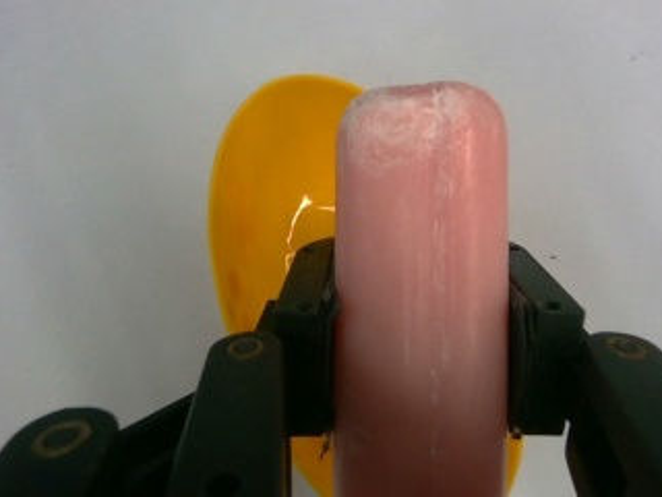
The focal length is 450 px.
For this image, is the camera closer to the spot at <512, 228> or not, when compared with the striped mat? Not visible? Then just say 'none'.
none
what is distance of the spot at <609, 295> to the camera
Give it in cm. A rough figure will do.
Approx. 17 cm.
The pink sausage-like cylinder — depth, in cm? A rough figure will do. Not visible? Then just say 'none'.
Approx. 7 cm.
